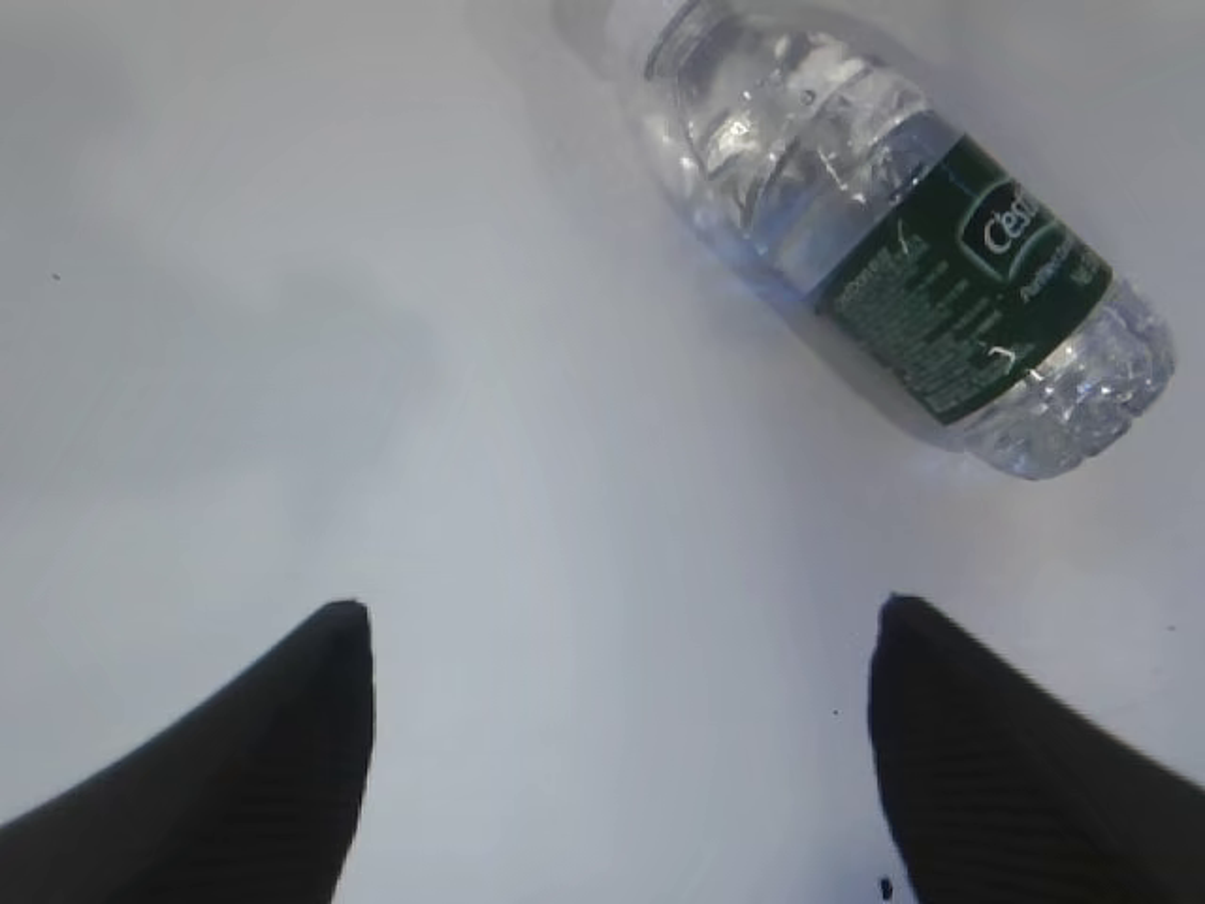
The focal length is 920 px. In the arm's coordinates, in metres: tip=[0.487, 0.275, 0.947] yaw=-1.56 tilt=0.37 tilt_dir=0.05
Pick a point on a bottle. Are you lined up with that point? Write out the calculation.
Bottle: pixel (904, 234)
Where the gripper would land: (621, 526)
Offset right in the image ≈ 0.071 m
Offset up in the image ≈ 0.079 m
Image right, in the arm's axes = (cos(yaw), sin(yaw)) = (cos(-1.56), sin(-1.56)) = (0.011, -1.000)
Image up, in the arm's axes = (-sin(yaw), cos(yaw)) = (1.000, 0.011)
Move = offset right × image right + offset up × image up = 0.071 × (0.011, -1.000) + 0.079 × (1.000, 0.011) = (0.080, -0.070) m
Target = tip + move = (0.487, 0.275) + (0.080, -0.070) = (0.567, 0.205) m
Length of the move = √(0.080² + (-0.070)²) = 0.106 m
Lined up (within 0.02 m)? 0.106 ≥ 0.02, so no
